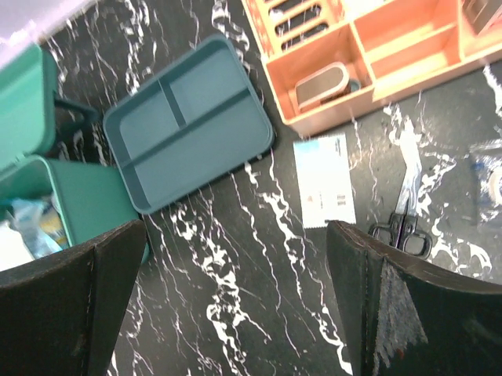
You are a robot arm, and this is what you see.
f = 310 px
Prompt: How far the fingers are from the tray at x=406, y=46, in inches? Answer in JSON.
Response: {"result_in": 9.4}

